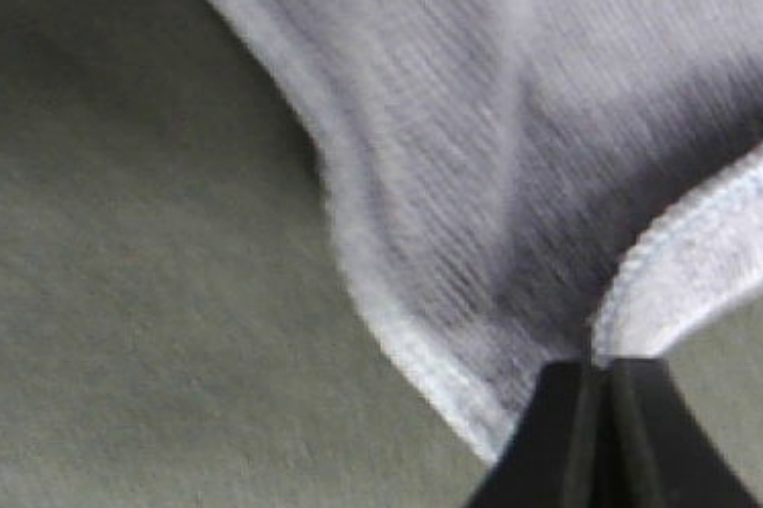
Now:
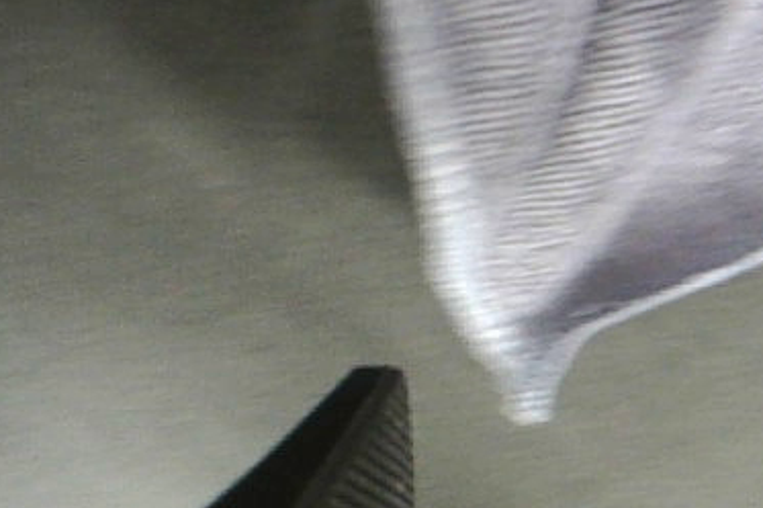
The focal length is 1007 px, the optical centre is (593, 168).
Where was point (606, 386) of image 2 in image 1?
hidden
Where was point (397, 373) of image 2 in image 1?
on the gripper
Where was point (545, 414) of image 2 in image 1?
out of view
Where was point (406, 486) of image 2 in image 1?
on the gripper
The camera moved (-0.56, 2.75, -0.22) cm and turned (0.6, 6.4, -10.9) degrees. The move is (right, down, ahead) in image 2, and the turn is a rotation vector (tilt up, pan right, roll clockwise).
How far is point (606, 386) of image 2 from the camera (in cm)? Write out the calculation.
Same point in image 1: hidden, so can't triangulate
Estimated depth ~ 20.1 cm
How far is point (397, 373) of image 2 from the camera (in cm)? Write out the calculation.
Same point in image 1: it moves with the camera, so can't triangulate
Estimated depth ~ 11.3 cm
